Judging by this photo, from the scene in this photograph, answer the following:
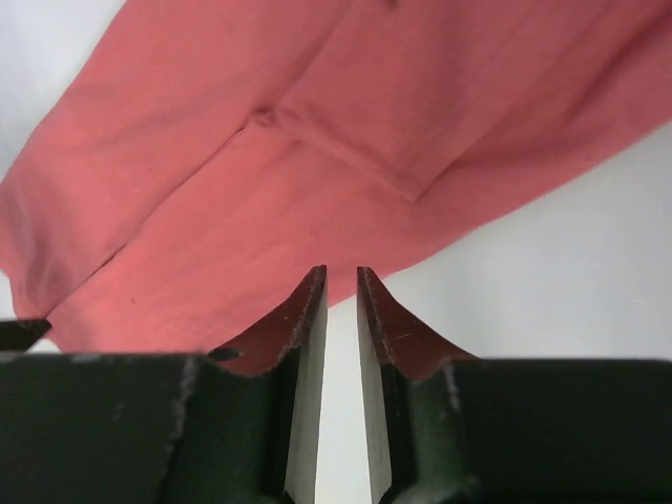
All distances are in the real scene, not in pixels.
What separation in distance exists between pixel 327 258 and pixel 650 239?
0.177 metres

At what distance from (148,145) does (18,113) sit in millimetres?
161

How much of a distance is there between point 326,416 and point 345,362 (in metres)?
0.050

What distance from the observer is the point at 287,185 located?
269 mm

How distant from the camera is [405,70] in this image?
222 mm

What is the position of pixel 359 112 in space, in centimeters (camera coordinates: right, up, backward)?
(1.1, 8.2, -23.7)

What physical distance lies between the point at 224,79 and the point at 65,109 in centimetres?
15.9

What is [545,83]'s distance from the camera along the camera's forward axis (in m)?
0.200

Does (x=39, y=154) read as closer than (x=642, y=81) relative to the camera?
No

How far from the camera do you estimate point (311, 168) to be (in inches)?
10.19

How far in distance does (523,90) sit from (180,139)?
225mm

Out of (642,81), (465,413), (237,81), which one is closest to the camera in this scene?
(465,413)

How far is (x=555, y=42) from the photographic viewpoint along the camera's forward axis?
0.194m

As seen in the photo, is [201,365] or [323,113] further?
[323,113]

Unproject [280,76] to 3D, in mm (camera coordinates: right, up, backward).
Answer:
(-37, 110, -252)

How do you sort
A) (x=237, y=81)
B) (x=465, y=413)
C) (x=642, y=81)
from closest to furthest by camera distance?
1. (x=465, y=413)
2. (x=642, y=81)
3. (x=237, y=81)

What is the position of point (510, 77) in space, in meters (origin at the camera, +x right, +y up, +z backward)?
(0.086, 0.090, -0.205)

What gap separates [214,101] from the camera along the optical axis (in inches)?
10.83

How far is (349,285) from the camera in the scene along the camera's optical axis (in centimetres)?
26.8

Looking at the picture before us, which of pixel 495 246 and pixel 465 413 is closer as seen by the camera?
pixel 465 413

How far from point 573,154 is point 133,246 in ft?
1.049

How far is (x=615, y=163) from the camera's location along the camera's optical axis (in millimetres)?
201

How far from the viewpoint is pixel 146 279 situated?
0.340 metres
